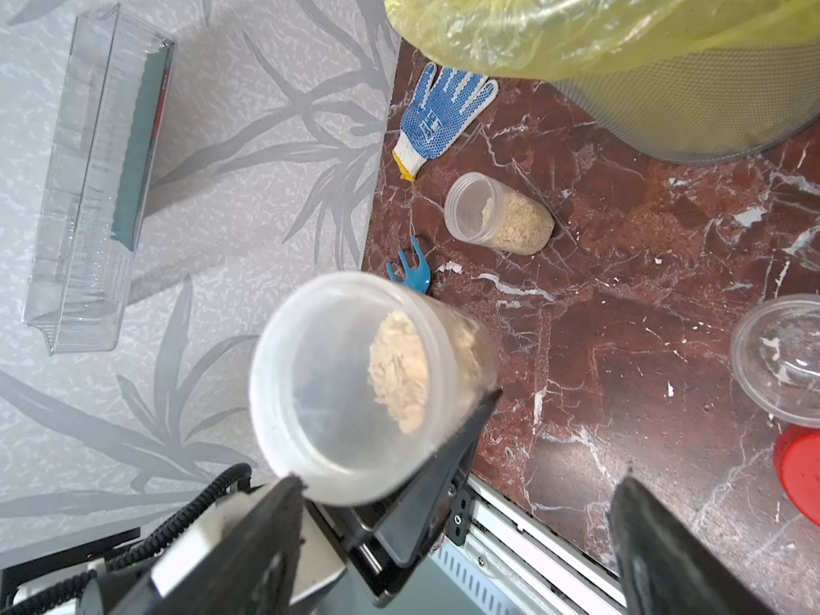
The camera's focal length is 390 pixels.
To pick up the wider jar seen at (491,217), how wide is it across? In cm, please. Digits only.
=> 5.9
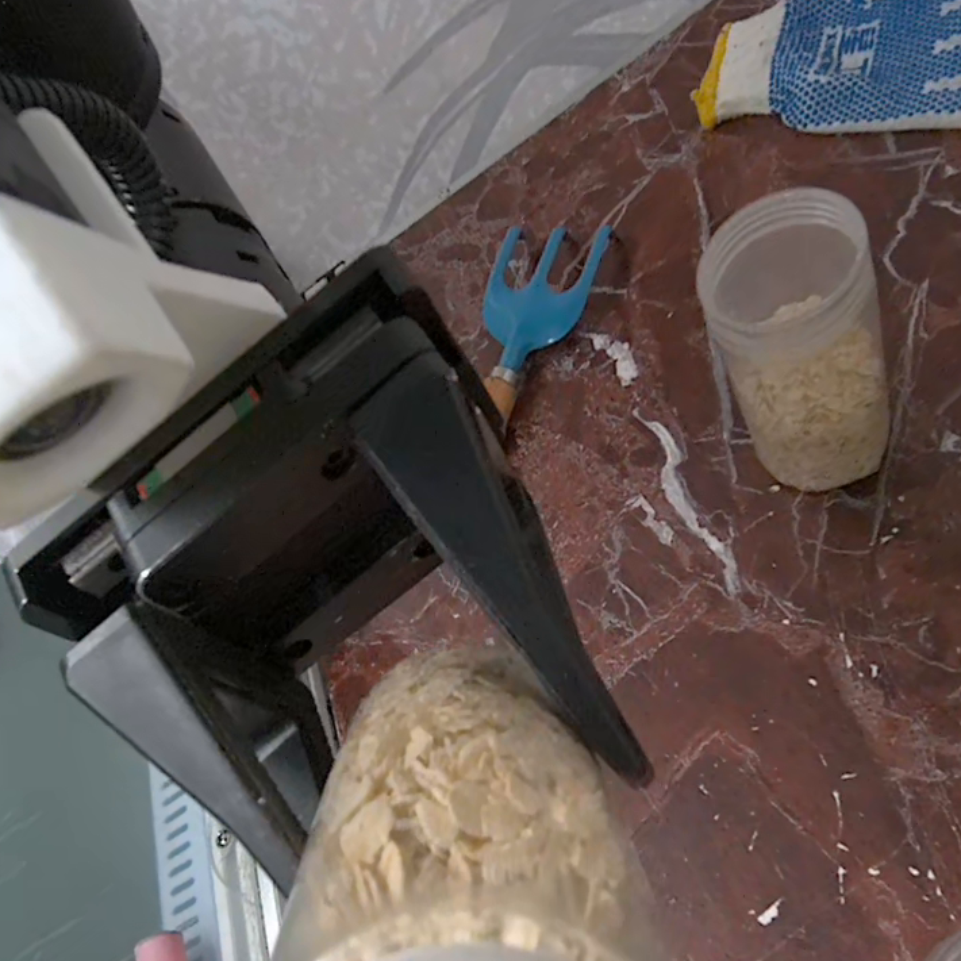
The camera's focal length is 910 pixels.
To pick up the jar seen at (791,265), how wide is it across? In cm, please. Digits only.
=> 6.1
